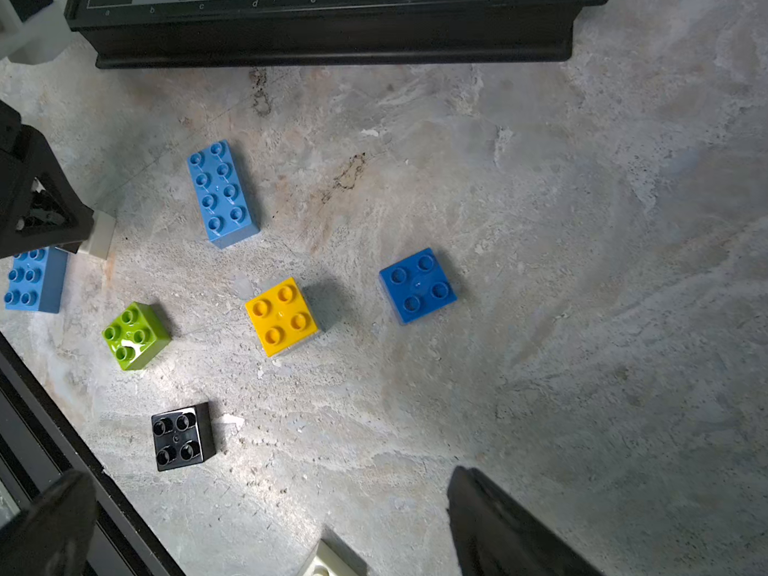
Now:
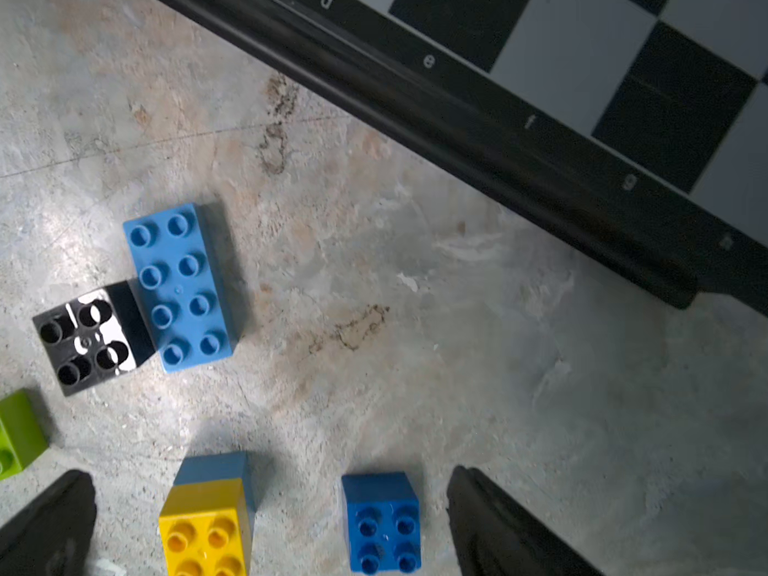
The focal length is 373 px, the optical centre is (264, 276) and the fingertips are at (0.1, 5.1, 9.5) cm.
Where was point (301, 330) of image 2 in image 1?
[313, 192]
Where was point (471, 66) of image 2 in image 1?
out of view
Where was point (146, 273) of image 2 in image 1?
[198, 180]
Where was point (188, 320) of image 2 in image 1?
[223, 202]
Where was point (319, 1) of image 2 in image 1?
[252, 5]
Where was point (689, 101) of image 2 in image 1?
out of view
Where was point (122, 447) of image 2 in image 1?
[219, 320]
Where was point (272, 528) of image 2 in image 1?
[342, 340]
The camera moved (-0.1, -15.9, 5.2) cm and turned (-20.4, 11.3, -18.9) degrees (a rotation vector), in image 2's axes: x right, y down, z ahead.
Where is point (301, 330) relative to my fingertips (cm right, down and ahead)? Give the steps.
Same point in image 1: (313, 192)
Lens distortion: small
With the camera's turn undone = (313, 192) rotated by (20.4, -11.3, 18.9) degrees = (293, 50)
Disparity in y = 50 - 330 = -280 px
Pixels from centre = 50 - 276 = -226 px
Depth = (focal length * move down - pixels from centre * move ahead) / disparity = (373 * (-15.9) - (-226) * 5.2) / (-280) = (-5930.7 - (-1175.2)) / (-280) = -4755.5 / (-280) = 17.0 cm
Right of the camera ~ 1.7 cm
Down from the camera ~ 2.3 cm
Offset = (right, down, depth) - fingertips = (1.7, 2.3, 17.0) - (0.1, 5.1, 9.5) = (1.6, -2.8, 7.5) cm
If I closed now, would that point be between the fingertips? no
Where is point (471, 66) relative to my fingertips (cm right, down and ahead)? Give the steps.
Same point in image 1: out of view, so can't triangulate
Depth ~ 12.8 cm
Right of the camera ~ 7.1 cm
Down from the camera ~ -6.7 cm
Offset = (right, down, depth) - fingertips = (7.1, -6.7, 12.8) - (0.1, 5.1, 9.5) = (7.0, -11.8, 3.3) cm
If I closed now, would that point be between the fingertips? no
